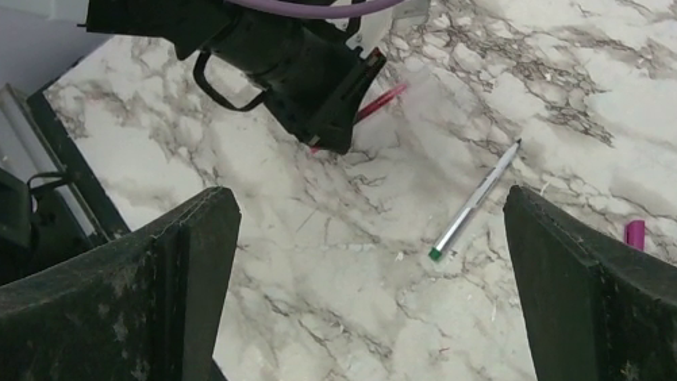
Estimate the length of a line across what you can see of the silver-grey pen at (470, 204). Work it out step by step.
Real size: about 13.5 cm
Opposite edges: (431, 258), (520, 139)
Size in the image = sqrt((520 - 431)^2 + (258 - 139)^2) = 149 px
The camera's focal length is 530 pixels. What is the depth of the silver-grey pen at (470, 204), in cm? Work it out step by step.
Depth = focal length * real size / size in the image = 530 * 13.5 / 149 = 48.0 cm
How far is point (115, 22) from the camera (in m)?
0.297
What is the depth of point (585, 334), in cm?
8.7
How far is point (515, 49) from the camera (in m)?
0.537
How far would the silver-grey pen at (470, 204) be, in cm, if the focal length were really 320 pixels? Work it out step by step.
Depth = focal length * real size / size in the image = 320 * 13.5 / 149 = 29.0 cm
